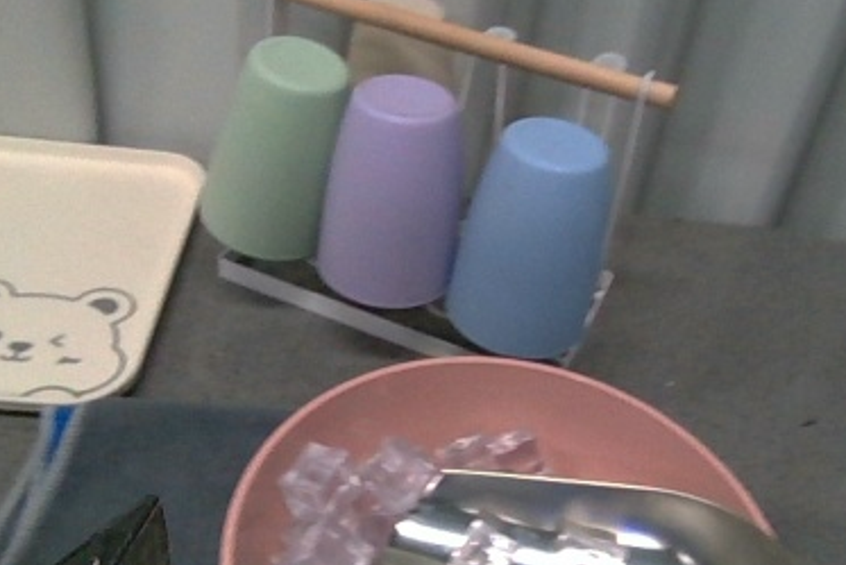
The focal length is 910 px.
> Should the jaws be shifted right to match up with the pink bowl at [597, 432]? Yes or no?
Yes
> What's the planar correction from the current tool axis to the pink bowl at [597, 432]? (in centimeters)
Right: 5.7 centimetres / down: 16.9 centimetres
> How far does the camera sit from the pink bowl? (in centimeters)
39.1 centimetres
